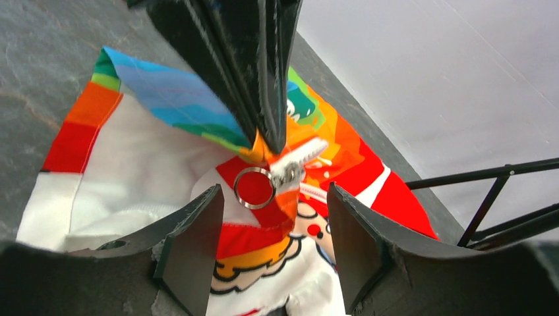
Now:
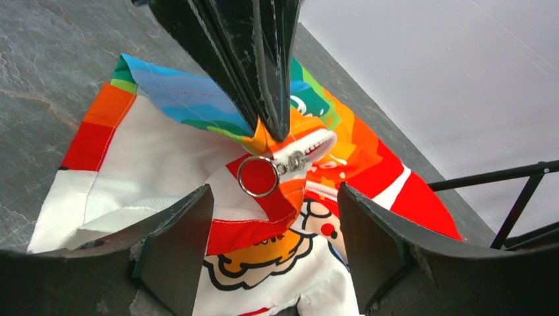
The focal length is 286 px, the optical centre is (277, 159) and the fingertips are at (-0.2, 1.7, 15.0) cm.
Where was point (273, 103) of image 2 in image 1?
[272, 116]
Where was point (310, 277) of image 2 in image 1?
[298, 278]
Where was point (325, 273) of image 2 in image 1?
[313, 274]
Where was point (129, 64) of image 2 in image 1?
[112, 59]
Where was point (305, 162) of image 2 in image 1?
[300, 173]
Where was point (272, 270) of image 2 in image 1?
[262, 273]
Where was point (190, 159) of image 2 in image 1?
[178, 160]
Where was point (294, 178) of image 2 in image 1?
[290, 190]
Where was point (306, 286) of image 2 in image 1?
[295, 287]
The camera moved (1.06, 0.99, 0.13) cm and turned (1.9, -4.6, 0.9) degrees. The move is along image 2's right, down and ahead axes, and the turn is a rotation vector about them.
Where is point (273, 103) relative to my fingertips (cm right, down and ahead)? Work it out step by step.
Match in image 1: (272, 116)
Lens distortion: small
With the camera's turn undone = (272, 116) rotated by (-1.9, 4.6, -0.9) degrees = (294, 125)
Disparity in y = 125 - 103 = 22 px
Pixels from centre = 125 - 159 = -34 px
Depth = (focal length * move down - pixels from centre * move ahead) / disparity = (286 * 0.99 - (-34) * 0.13) / 22 = (283.14 - (-4.42)) / 22 = 287.56 / 22 = 13.1 cm
Right of the camera = (x - centre x) * depth / focal length = (273 - 277) * 13.1 / 286 = -0.2 cm
Down from the camera = (y - centre y) * depth / focal length = (103 - 159) * 13.1 / 286 = -2.6 cm
Offset = (right, down, depth) - fingertips = (-0.2, -2.6, 13.1) - (-0.2, 1.7, 15.0) = (0.0, -4.3, -1.9) cm
Between the fingers? no
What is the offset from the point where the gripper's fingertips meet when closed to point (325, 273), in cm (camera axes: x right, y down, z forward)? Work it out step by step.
Match in image 1: (313, 274)
Lens distortion: small
With the camera's turn undone = (313, 274) rotated by (-1.9, 4.6, -0.9) degrees = (339, 286)
Disparity in x = 339 - 325 = 14 px
Pixels from centre = 339 - 277 = 62 px
Depth = (focal length * move right - pixels from centre * move ahead) / disparity = (286 * 1.06 - 62 * 0.13) / 14 = (303.16 - 8.06) / 14 = 295.1 / 14 = 21.1 cm
Right of the camera = (x - centre x) * depth / focal length = (325 - 277) * 21.1 / 286 = 3.5 cm
Down from the camera = (y - centre y) * depth / focal length = (273 - 159) * 21.1 / 286 = 8.4 cm
Offset = (right, down, depth) - fingertips = (3.5, 8.4, 21.1) - (-0.2, 1.7, 15.0) = (3.7, 6.7, 6.1) cm
Between the fingers? no
